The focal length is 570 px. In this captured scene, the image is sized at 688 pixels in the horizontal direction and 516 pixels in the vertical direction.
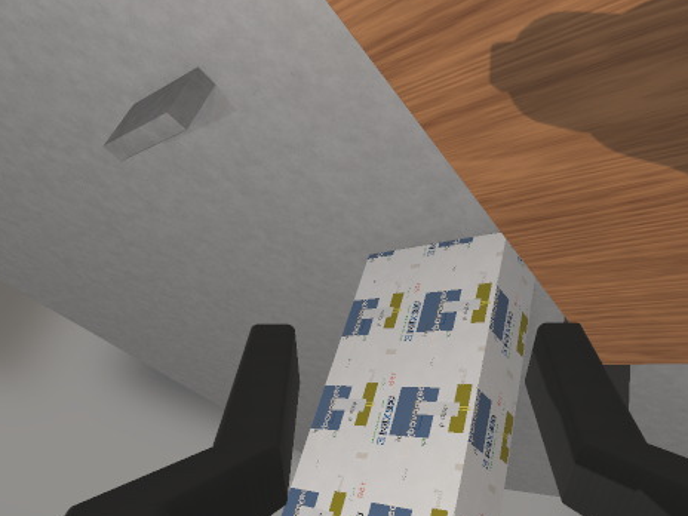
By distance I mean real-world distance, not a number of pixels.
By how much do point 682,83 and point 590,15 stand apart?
5.4 centimetres

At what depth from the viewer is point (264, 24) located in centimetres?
149.4

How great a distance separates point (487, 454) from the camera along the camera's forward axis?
5.288ft

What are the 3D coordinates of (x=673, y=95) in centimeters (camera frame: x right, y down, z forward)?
(15.0, -7.4, 25.3)

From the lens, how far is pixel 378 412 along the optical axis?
5.891ft

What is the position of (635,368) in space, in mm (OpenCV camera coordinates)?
(1244, 471, 2415)

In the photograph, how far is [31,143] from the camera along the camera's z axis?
237.8cm

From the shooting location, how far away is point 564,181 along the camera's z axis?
319mm

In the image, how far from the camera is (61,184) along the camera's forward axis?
2605 millimetres

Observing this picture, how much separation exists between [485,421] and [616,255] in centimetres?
137.3

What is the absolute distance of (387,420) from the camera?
5.765ft

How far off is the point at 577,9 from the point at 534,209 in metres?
0.136

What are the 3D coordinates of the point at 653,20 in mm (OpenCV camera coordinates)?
(127, -98, 228)

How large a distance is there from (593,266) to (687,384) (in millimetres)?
2457

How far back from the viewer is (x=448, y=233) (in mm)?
2018

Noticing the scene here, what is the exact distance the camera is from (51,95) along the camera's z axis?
2.057 m
